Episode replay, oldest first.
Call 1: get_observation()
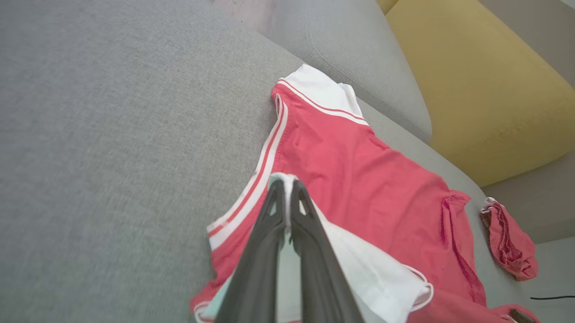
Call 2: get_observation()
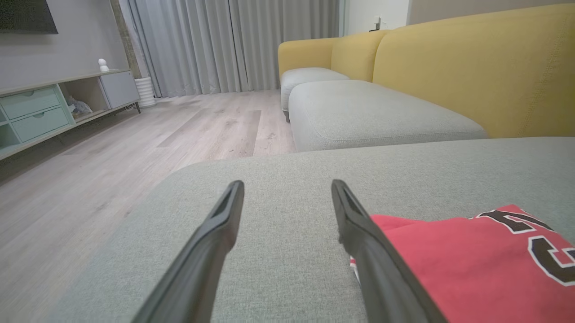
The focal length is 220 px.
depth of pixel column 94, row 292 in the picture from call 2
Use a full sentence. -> From the lens, pixel column 94, row 292 in the picture from call 2 is about 22.3 centimetres away.
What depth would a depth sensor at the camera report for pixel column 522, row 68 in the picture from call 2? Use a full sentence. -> The camera is separated from pixel column 522, row 68 in the picture from call 2 by 58.0 centimetres.
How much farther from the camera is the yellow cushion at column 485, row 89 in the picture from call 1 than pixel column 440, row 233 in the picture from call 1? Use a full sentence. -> The front-to-back separation from pixel column 440, row 233 in the picture from call 1 back to the yellow cushion at column 485, row 89 in the picture from call 1 is 35.2 centimetres.
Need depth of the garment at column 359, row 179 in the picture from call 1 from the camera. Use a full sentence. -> The camera's distance to the garment at column 359, row 179 in the picture from call 1 comes out to 27.0 centimetres.
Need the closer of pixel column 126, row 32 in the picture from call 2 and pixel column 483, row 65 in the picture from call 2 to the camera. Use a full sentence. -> Looking at pixel column 126, row 32 in the picture from call 2 and pixel column 483, row 65 in the picture from call 2, the camera sits closer to pixel column 483, row 65 in the picture from call 2.
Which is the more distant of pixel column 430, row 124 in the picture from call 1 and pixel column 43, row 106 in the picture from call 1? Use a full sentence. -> For pixel column 430, row 124 in the picture from call 1 versus pixel column 43, row 106 in the picture from call 1, the deeper object is pixel column 430, row 124 in the picture from call 1.
